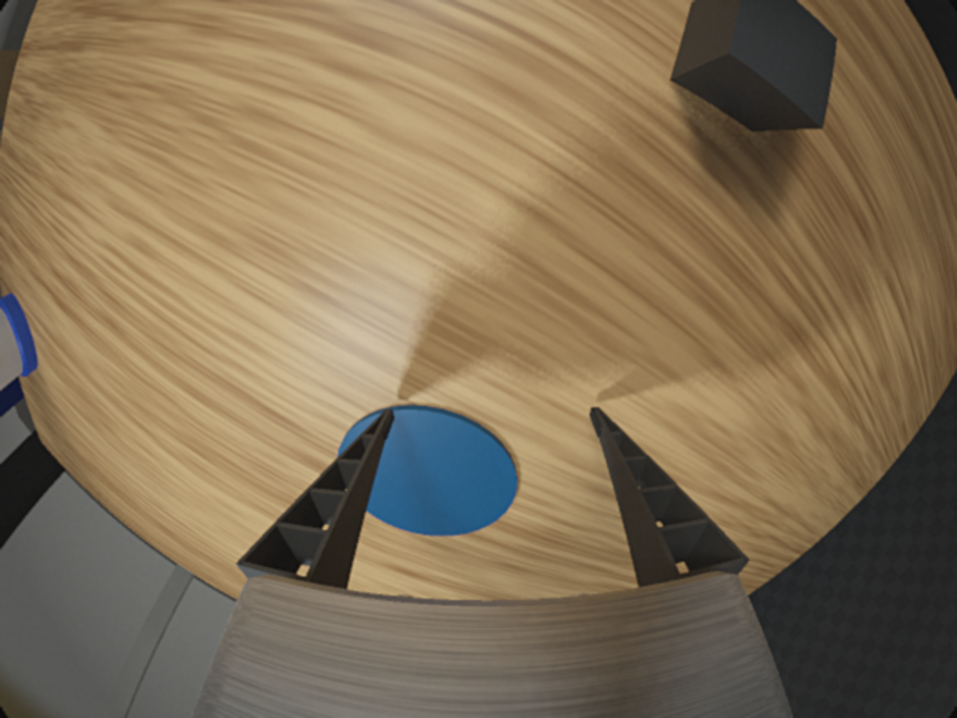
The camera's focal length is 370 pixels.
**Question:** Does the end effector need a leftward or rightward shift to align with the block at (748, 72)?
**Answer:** Right.

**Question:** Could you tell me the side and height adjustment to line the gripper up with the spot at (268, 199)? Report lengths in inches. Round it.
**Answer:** 4in left and 4in up.

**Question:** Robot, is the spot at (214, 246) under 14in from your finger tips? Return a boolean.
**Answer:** True

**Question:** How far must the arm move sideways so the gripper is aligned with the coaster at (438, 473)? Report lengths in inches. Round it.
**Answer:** 1in left.

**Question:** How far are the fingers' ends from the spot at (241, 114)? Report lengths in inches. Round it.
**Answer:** 7in.

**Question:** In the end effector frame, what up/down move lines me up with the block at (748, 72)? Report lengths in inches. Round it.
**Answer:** 5in up.

